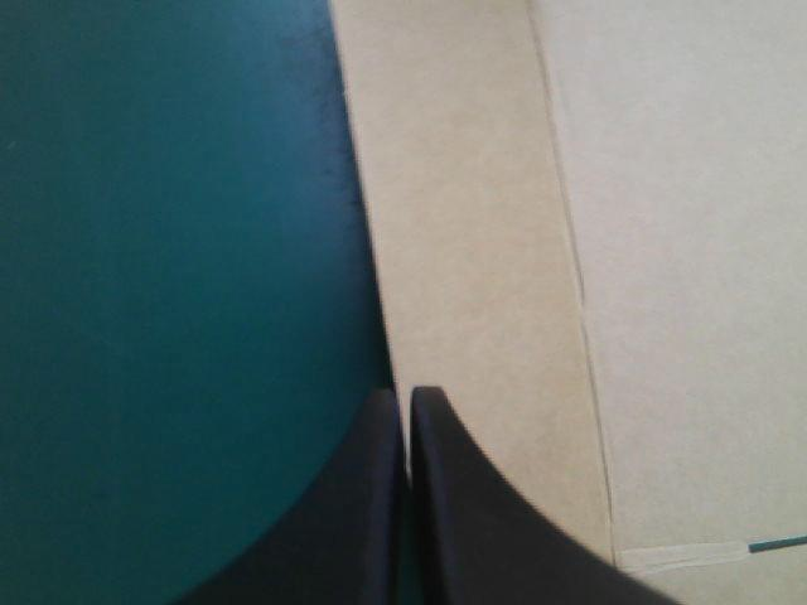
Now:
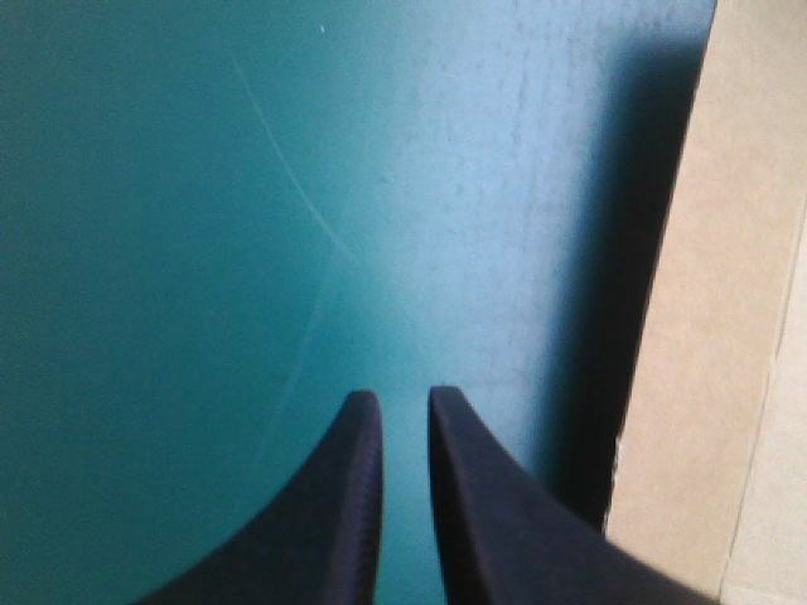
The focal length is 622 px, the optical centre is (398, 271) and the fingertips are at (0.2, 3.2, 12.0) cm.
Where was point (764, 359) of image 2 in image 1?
[570, 312]
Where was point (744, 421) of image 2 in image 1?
[570, 382]
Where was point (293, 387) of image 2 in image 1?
[119, 501]
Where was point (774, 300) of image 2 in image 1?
[557, 249]
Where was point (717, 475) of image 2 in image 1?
[557, 450]
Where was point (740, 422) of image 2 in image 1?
[565, 385]
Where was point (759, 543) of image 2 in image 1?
[637, 499]
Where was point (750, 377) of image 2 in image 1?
[558, 336]
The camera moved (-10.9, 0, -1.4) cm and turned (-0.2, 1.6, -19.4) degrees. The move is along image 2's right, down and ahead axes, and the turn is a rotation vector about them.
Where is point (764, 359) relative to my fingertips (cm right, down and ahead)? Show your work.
Same point in image 1: (570, 312)
Lens distortion: small
Corrected for the turn = (570, 312) rotated by (0.2, -1.6, 19.4) degrees = (529, 361)
Parallax in x = 529 - 764 = -235 px
Pixels from centre = 529 - 398 = 131 px
Depth = (focal length · move right - pixels from centre · move ahead) / parallax = (622 · (-10.9) - 131 · (-1.4)) / (-235) = (-6779.8 - (-183.4)) / (-235) = -6596.4 / (-235) = 28.1 cm
Right of the camera ≈ 16.3 cm
Down from the camera ≈ 3.9 cm
Offset = (right, down, depth) - fingertips = (16.3, 3.9, 28.1) - (0.2, 3.2, 12.0) = (16.1, 0.7, 16.1) cm
Is that point where the fingertips would close? no
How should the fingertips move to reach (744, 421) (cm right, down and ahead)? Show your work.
Same point in image 1: (570, 382)
Lens distortion: small
Corrected for the turn = (570, 382) rotated by (0.2, -1.6, 19.4) degrees = (506, 427)
Parallax in x = 506 - 744 = -238 px
Pixels from centre = 506 - 398 = 108 px
Depth = (focal length · move right - pixels from centre · move ahead) / parallax = (622 · (-10.9) - 108 · (-1.4)) / (-238) = (-6779.8 - (-151.2)) / (-238) = -6628.6 / (-238) = 27.9 cm
Right of the camera ≈ 15.3 cm
Down from the camera ≈ 6.7 cm
Offset = (right, down, depth) - fingertips = (15.3, 6.7, 27.9) - (0.2, 3.2, 12.0) = (15.1, 3.5, 15.9) cm
Is that point where the fingertips would close? no
